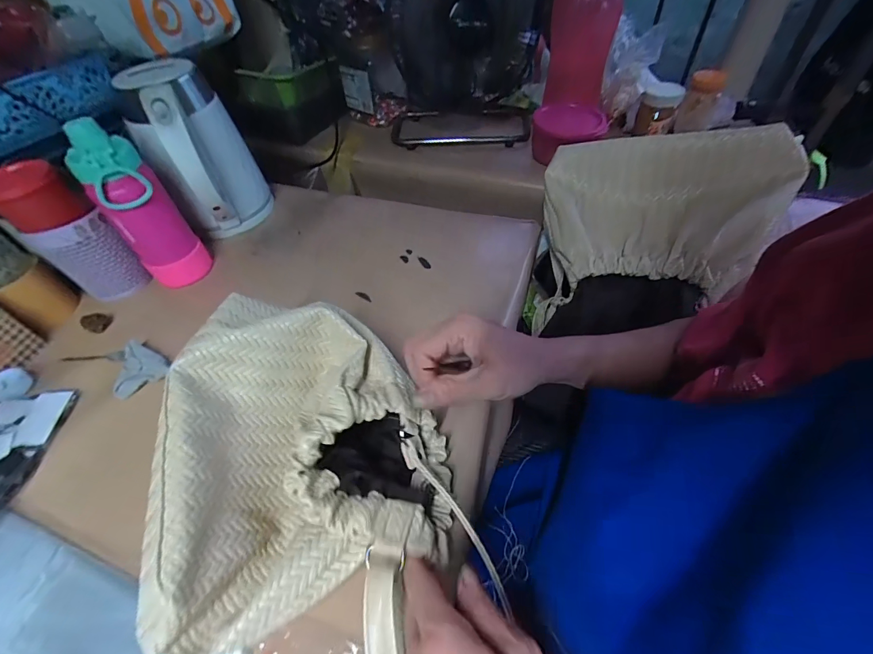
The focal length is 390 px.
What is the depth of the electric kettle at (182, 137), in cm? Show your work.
Edges: (142, 64), (244, 232)
Actual span ≈ 28.1 cm
Span in the image = sqrt((244 - 142)^2 + (232 - 64)^2) = 197 px
Distance from the camera = focal length * actual span / span in the image = 390 * 28.1 / 197 = 55.6 cm
